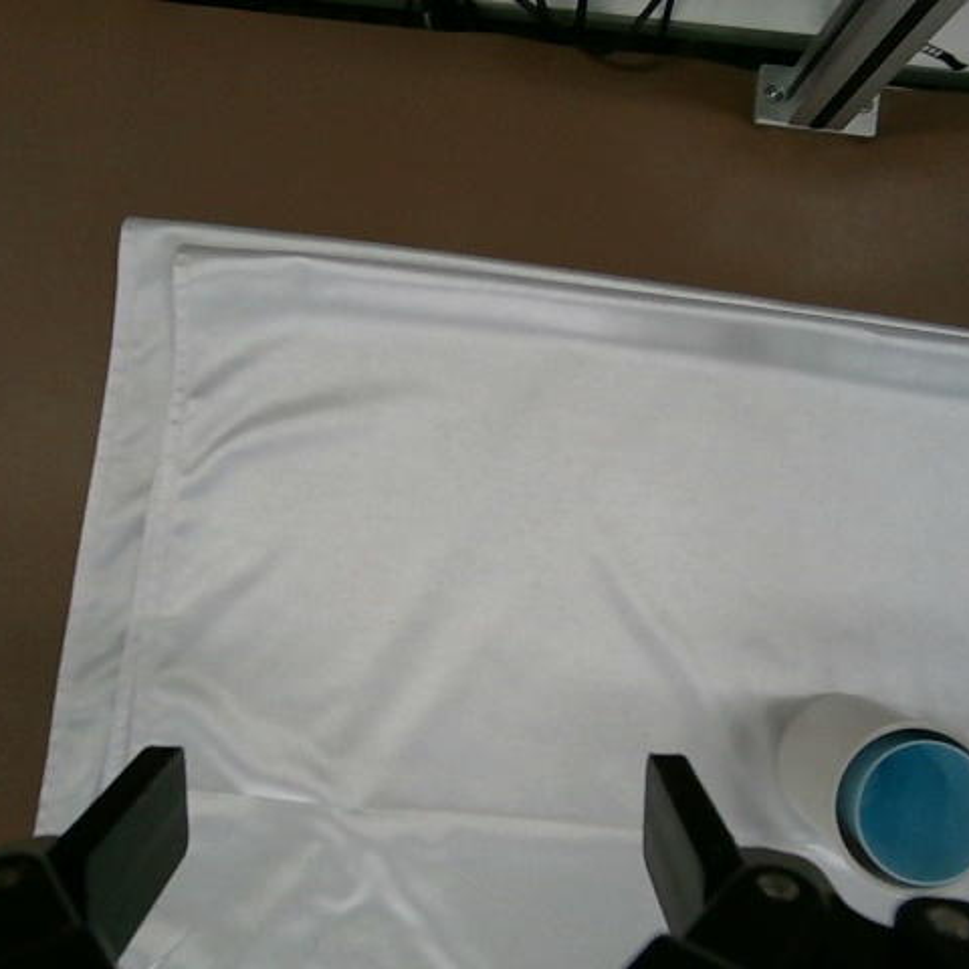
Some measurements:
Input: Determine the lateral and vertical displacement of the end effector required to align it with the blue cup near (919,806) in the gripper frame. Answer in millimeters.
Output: right by 268 millimeters, then down by 140 millimeters
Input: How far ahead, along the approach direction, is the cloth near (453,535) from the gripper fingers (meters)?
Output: 0.345 meters
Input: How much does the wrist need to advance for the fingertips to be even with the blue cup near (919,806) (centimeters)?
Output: 26.7 centimeters
